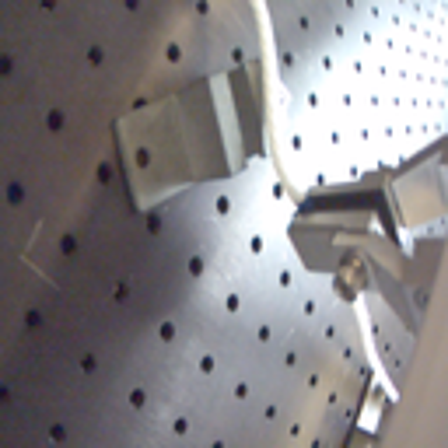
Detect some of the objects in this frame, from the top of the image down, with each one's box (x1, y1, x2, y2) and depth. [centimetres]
- white cable: [248, 0, 304, 203], 13.4 cm
- metal bracket: [116, 63, 262, 214], 13.7 cm

